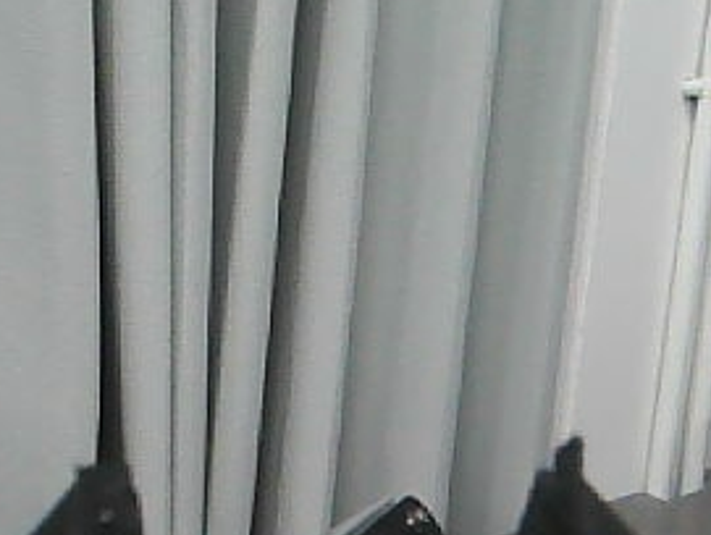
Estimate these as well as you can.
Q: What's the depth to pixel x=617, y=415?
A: Approximately 109.2 centimeters.
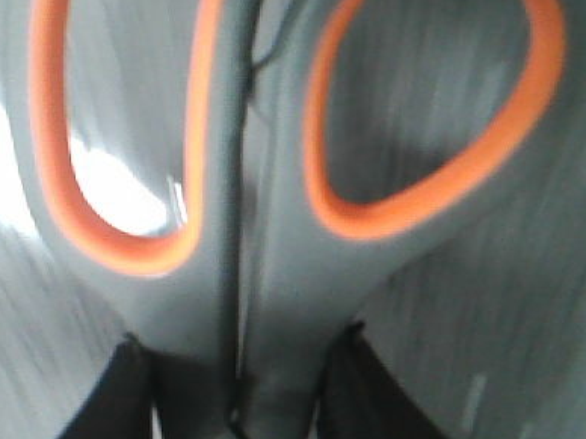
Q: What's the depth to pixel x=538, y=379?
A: Approximately 16.7 centimeters.
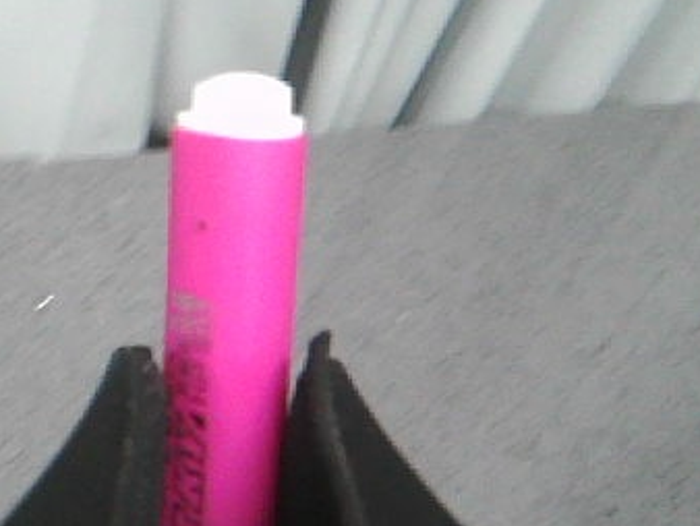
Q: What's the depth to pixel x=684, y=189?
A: Approximately 70.0 centimeters.
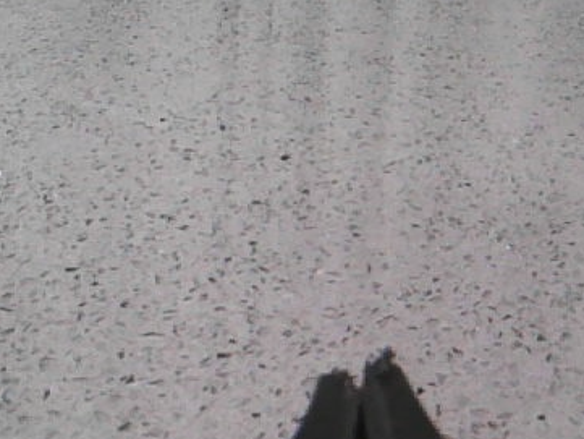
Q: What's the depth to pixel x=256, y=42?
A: Approximately 30.5 centimeters.
